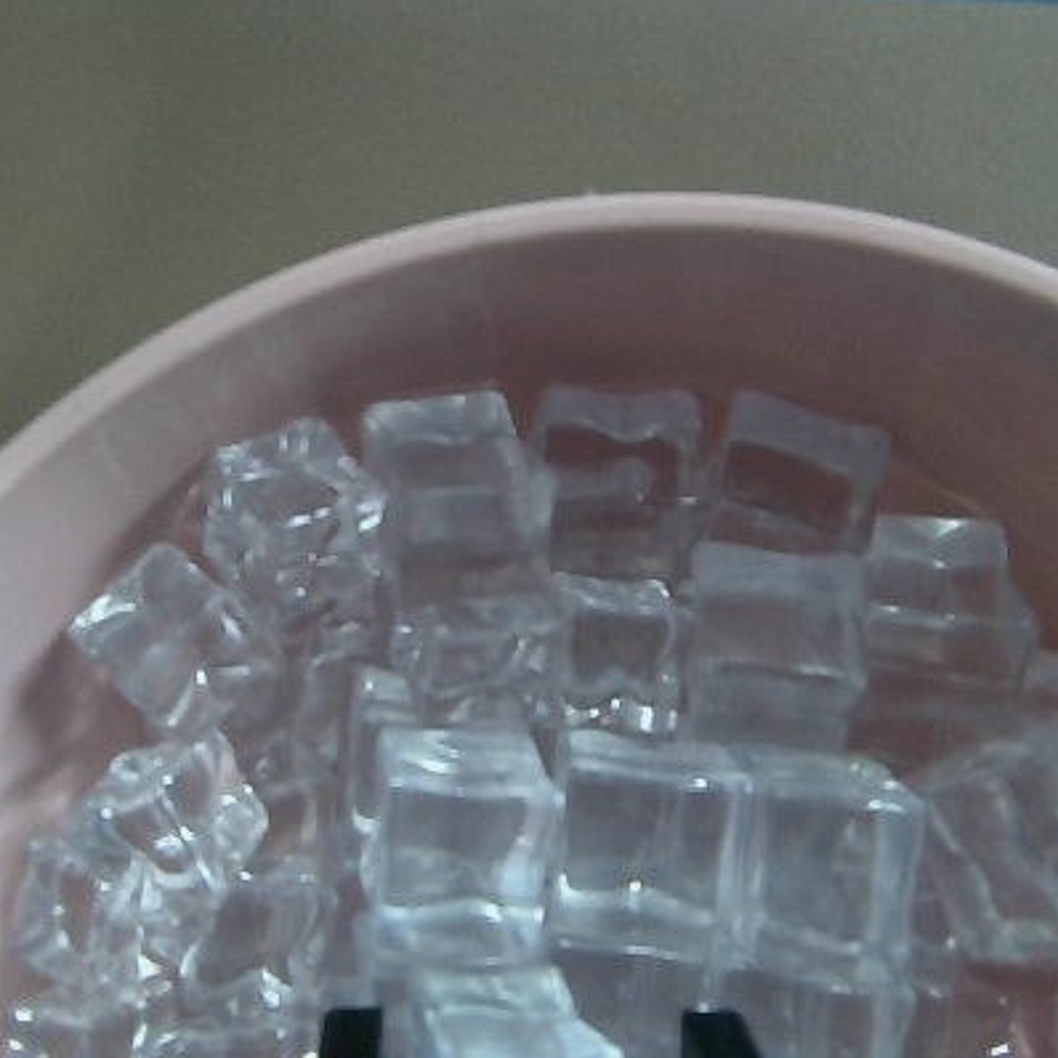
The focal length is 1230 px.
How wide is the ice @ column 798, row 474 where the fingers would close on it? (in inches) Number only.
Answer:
0.9
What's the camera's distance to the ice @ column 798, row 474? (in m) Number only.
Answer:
0.176
